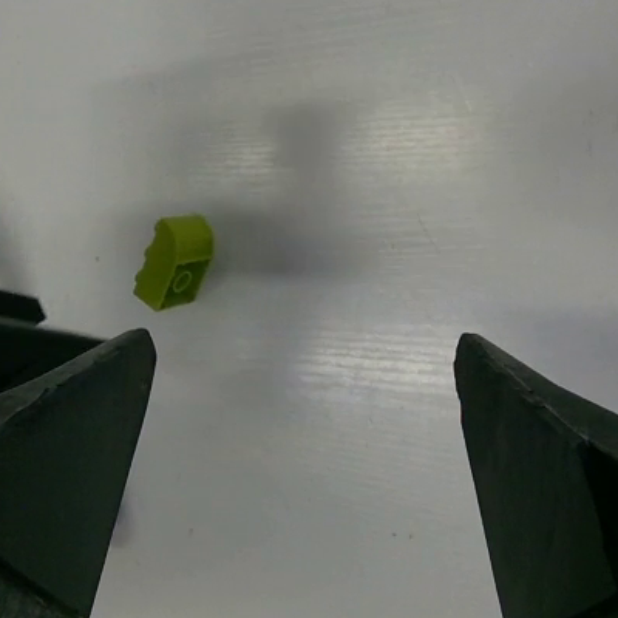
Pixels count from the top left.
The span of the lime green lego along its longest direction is 5.5 cm.
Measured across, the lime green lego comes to 3.4 cm.
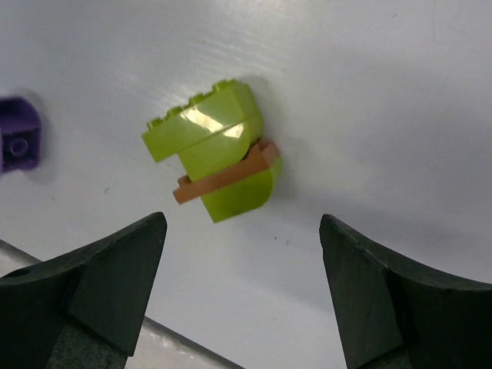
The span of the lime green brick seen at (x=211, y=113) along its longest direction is 6.8 cm.
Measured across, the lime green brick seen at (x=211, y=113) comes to 2.3 cm.
